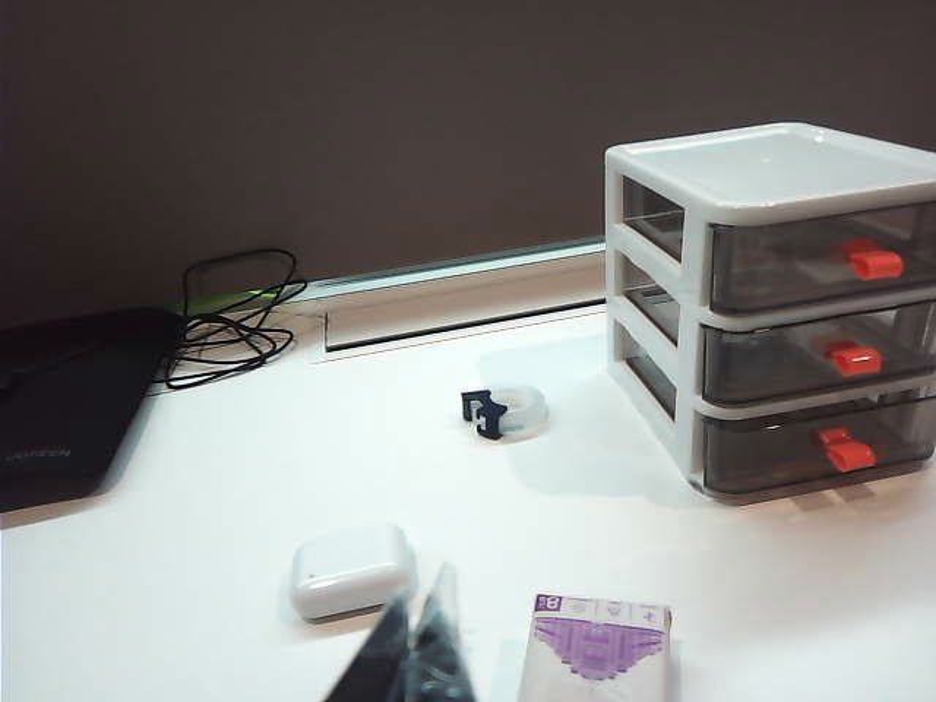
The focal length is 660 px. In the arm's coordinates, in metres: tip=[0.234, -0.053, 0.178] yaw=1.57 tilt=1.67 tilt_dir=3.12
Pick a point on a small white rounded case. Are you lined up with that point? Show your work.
Small white rounded case: pixel (353, 572)
Spot straight below the gripper: below the image
Offset right in the image ≈ -0.065 m
Offset up in the image ≈ 0.166 m
Image right, in the arm's axes = (cos(yaw), sin(yaw)) = (cos(1.57), sin(1.57)) = (0.001, 1.000)
Image up, in the arm's axes = (-sin(yaw), cos(yaw)) = (-1.000, 0.001)
Move = offset right × image right + offset up × image up = -0.065 × (0.001, 1.000) + 0.166 × (-1.000, 0.001) = (-0.166, -0.065) m
New position = tip + move = (0.234, -0.053) + (-0.166, -0.065) = (0.068, -0.118) m
Distance to move = √((-0.166)² + (-0.065)²) = 0.178 m
Lined up (within 0.02 m)? 0.178 ≥ 0.02, so no
